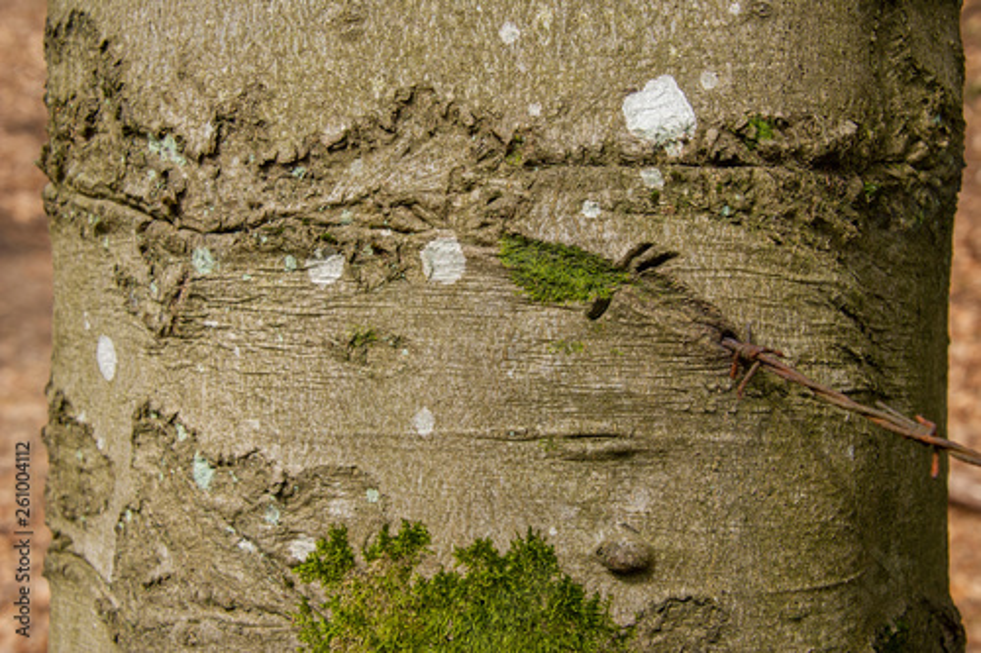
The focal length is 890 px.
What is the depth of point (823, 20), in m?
0.431
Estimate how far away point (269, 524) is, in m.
0.435
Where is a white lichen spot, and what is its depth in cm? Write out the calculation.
Position in the image: (660, 112)
Edge pixels: (626, 97), (693, 130)
Size in pixels = √((693 − 626)² + (130 − 97)²) = 75 px
Actual size ≈ 3.4 cm
Distance from the camera = focal length × actual size / size in pixels = 890 × 3.4 / 75 = 40.3 cm
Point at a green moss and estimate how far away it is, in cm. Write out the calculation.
Position in the image: (560, 271)
Edge pixels: (501, 257), (626, 283)
Size in pixels = √((626 − 501)² + (283 − 257)²) = 128 px
Actual size ≈ 6.0 cm
Distance from the camera = focal length × actual size / size in pixels = 890 × 6.0 / 128 = 41.7 cm
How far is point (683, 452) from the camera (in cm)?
41.5
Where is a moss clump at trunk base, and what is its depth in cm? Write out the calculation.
Position in the image: (448, 601)
Edge pixels: (295, 569), (605, 608)
Size in pixels = √((605 − 295)² + (608 − 569)²) = 312 px
Actual size ≈ 14.9 cm
Distance from the camera = focal length × actual size / size in pixels = 890 × 14.9 / 312 = 42.5 cm
